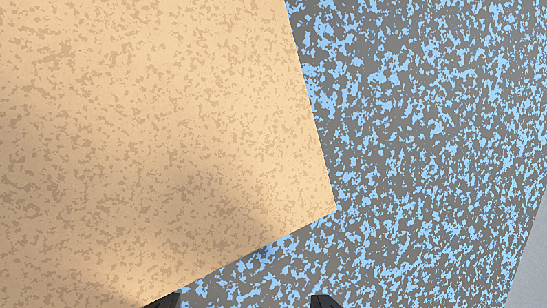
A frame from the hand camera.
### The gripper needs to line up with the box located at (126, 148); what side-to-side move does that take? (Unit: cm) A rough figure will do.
Left: 4 cm

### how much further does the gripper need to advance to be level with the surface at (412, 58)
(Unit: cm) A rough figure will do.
6 cm

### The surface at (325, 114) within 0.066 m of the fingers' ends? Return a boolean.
False

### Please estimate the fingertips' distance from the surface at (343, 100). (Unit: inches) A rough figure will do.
4 in

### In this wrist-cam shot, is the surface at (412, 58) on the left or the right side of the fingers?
Right

